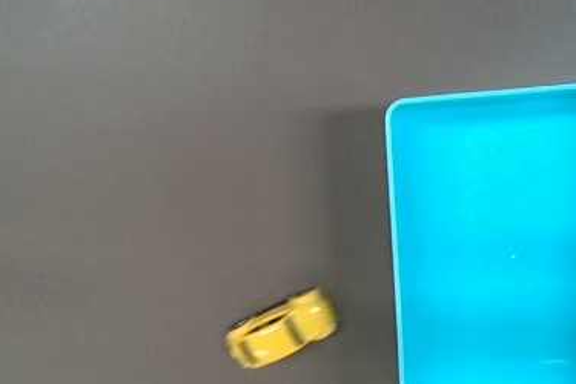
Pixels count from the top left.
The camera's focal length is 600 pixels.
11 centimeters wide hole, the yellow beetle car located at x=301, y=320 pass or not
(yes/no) Yes
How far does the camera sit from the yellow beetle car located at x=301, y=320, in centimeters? 56.2 centimeters
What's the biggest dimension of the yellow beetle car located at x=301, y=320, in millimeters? 110 millimeters
